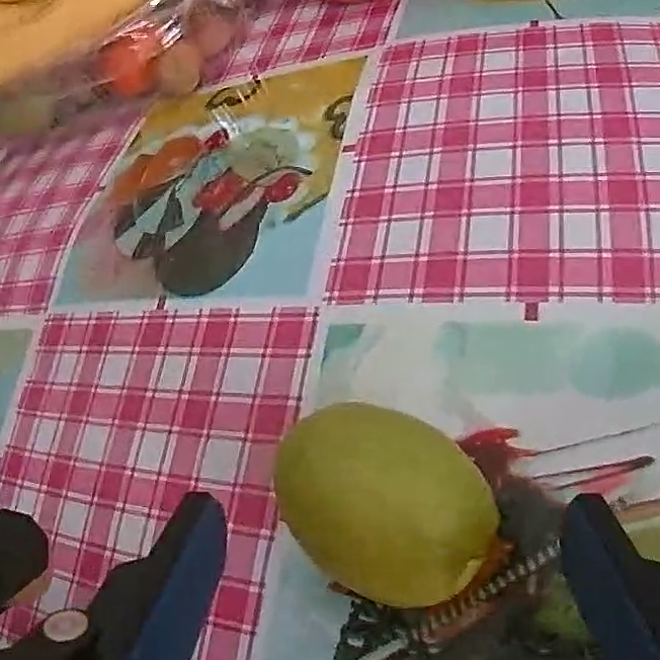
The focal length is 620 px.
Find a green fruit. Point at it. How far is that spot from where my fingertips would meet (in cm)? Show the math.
Where the fingertips would meet: at (393, 515), depth ≈ 12.9 cm
Green fruit: at (382, 499), depth ≈ 11.7 cm
Forward = object depth - fingertip depth = 11.7 - 12.9 = -1.2 cm
Right of the fingertips ≈ -0.2 cm
Down from the fingertips ≈ -0.7 cm
Distance = sqrt(forward^2 + right^2 + down^2) = sqrt((-1.2)^2 + (-0.2)^2 + (-0.7)^2) = 1.4 cm
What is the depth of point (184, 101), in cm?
26.4
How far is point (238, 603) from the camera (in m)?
0.150
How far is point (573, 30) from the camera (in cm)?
20.8
